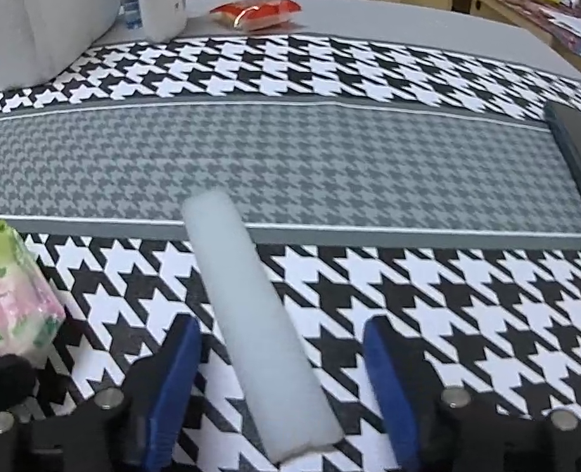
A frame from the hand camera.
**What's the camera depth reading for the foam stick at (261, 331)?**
Approximately 12.0 cm.

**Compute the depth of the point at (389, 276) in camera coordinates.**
Approximately 14.7 cm.

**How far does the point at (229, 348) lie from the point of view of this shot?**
Approximately 12.2 cm.

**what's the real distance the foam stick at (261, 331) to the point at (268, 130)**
Approximately 12.8 cm.

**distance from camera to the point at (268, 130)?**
Approximately 21.1 cm.

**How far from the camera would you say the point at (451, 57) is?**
Approximately 30.7 cm.

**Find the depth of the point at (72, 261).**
Approximately 14.7 cm.

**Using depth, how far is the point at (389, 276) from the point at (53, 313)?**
Approximately 12.3 cm.

